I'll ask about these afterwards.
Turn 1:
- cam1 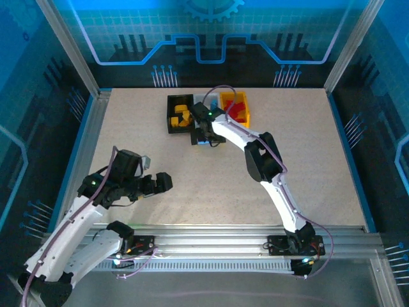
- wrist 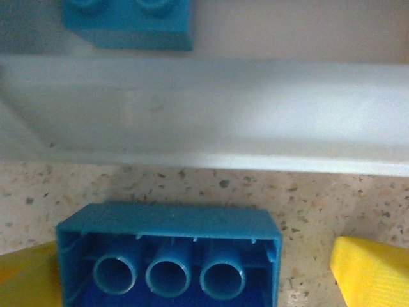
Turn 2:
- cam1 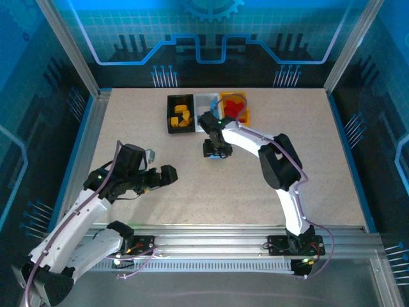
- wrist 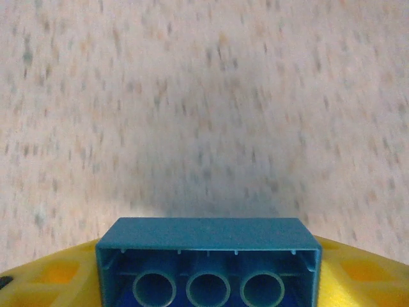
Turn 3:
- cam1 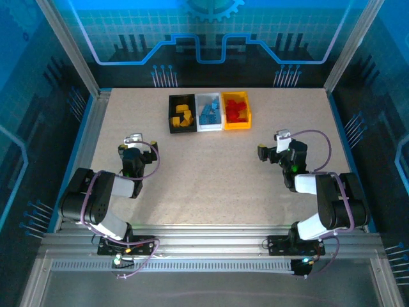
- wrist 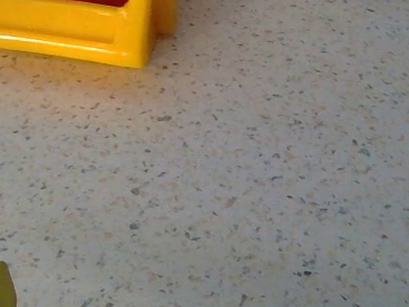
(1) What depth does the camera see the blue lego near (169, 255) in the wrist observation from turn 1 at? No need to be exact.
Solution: 0.07 m, roughly.
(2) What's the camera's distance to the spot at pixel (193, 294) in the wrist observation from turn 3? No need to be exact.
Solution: That's 0.17 m.
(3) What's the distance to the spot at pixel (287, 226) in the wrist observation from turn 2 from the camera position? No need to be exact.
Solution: The depth is 0.08 m.
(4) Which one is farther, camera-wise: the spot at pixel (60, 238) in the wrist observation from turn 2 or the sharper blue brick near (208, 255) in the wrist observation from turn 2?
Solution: I'd go with the spot at pixel (60, 238) in the wrist observation from turn 2.
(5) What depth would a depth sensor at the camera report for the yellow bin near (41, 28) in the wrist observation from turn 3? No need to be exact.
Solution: About 0.22 m from the camera.
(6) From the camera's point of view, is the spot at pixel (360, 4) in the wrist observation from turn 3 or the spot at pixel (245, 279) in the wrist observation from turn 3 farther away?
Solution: The spot at pixel (360, 4) in the wrist observation from turn 3, it's more distant.
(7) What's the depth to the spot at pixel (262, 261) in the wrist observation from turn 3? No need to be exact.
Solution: About 0.18 m from the camera.
